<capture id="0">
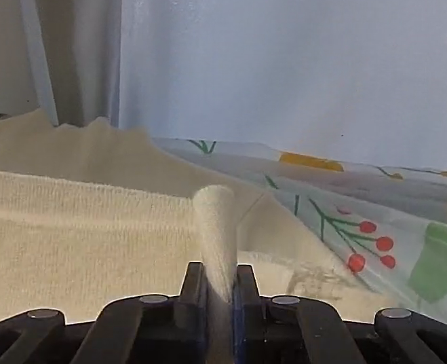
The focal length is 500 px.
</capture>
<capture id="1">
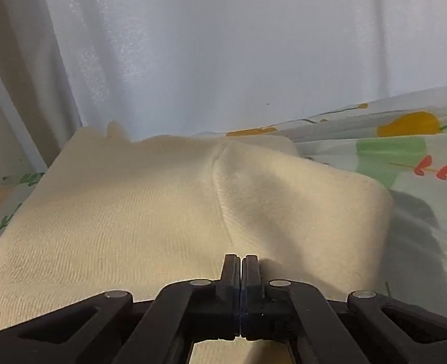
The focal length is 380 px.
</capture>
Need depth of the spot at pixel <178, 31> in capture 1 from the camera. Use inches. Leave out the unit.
13.8
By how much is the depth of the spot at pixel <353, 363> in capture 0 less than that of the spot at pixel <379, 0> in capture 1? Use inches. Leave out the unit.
9.6
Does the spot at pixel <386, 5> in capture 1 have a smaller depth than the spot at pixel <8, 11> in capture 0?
yes
